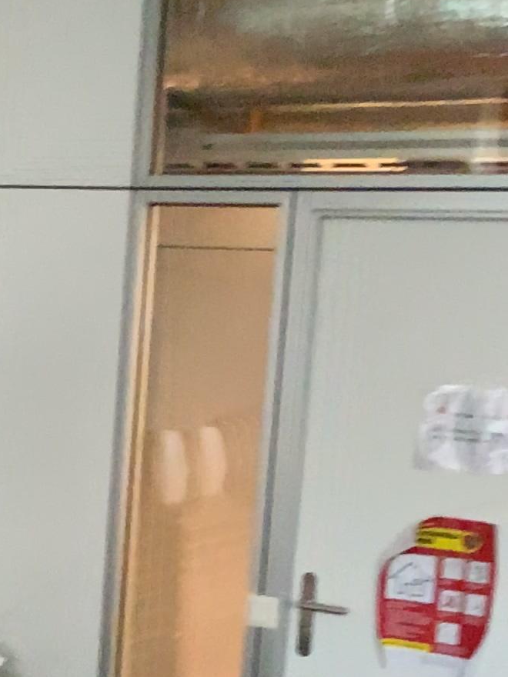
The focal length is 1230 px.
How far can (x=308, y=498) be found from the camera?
329 cm

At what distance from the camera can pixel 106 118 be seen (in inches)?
138

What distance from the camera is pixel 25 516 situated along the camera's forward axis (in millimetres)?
3546

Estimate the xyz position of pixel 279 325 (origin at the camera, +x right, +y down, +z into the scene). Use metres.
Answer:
(0.07, -0.03, 3.33)

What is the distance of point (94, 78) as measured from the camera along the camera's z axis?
139 inches

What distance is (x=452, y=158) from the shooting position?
3.81 m

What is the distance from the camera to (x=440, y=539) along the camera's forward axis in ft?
10.4

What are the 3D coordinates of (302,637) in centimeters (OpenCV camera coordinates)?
(13, 81, 327)

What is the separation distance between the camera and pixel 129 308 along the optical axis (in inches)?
137

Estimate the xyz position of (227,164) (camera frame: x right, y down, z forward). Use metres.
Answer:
(-0.09, -0.54, 3.91)

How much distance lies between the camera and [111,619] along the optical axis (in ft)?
11.4

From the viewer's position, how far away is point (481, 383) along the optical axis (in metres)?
3.15
